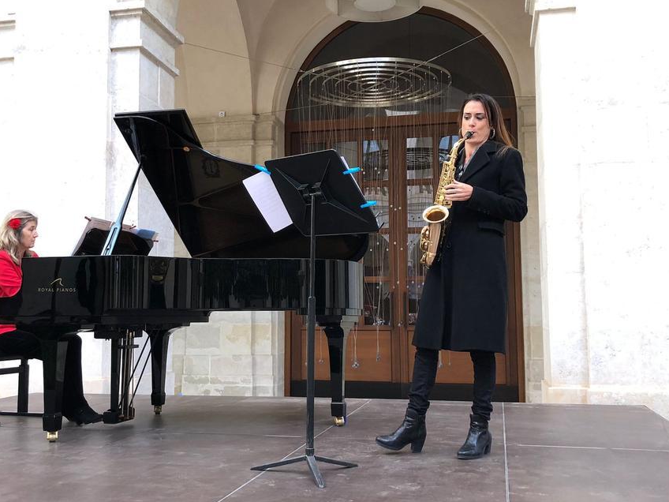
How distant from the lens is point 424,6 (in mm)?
9519

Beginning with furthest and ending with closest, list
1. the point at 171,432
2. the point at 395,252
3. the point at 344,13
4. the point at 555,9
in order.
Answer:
1. the point at 395,252
2. the point at 344,13
3. the point at 555,9
4. the point at 171,432

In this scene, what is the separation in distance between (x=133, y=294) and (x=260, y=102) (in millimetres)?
6305

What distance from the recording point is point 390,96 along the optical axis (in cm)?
866

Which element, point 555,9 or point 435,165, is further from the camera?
point 435,165

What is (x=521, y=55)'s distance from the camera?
899 cm

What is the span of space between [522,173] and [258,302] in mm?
1452

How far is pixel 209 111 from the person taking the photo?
958 cm

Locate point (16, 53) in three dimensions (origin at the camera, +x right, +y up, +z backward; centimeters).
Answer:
(-254, 158, -603)

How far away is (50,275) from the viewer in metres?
3.54

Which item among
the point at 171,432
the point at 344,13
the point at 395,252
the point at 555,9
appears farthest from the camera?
the point at 395,252

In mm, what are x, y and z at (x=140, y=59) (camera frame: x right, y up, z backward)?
(-1505, 1481, -5893)

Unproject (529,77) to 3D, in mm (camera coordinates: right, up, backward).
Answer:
(2247, 1995, -8934)

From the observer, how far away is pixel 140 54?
5913 millimetres

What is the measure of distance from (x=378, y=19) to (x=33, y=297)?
536 cm

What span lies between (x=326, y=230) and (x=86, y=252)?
5.25 ft

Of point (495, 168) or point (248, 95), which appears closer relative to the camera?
point (495, 168)

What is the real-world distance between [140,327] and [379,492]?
2218mm

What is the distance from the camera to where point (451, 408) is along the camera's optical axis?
464 cm

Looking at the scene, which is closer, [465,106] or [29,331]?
[465,106]

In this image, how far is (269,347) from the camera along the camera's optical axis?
30.1ft

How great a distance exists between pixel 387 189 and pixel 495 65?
1.99m

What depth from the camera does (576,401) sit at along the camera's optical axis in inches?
195
